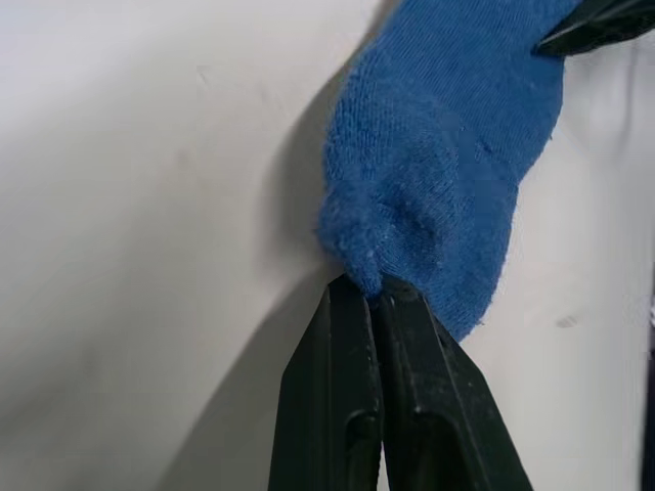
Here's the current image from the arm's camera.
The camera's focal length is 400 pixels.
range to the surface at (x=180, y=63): 9.6 cm
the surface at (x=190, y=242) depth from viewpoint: 8.4 cm
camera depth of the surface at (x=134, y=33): 9.3 cm
